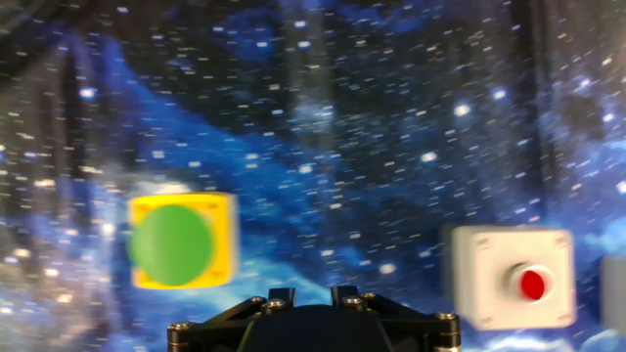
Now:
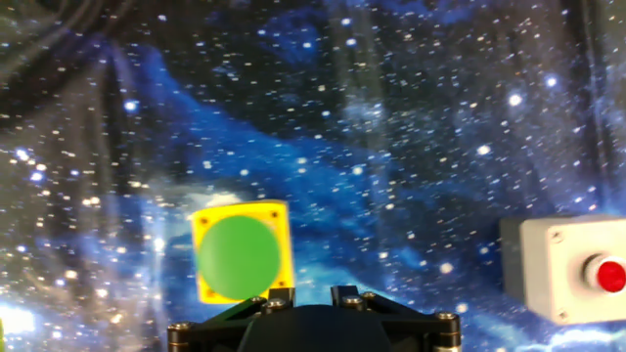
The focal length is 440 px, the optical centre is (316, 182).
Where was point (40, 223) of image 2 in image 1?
out of view
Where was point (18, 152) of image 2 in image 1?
out of view
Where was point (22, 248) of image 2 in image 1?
out of view
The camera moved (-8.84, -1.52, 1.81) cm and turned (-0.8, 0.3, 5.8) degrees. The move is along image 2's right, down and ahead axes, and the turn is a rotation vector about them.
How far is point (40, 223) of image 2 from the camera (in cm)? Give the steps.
In image 1: out of view, so can't triangulate
Estimated depth ≈ 38.4 cm
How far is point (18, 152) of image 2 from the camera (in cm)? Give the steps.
In image 1: out of view, so can't triangulate
Estimated depth ≈ 38.1 cm
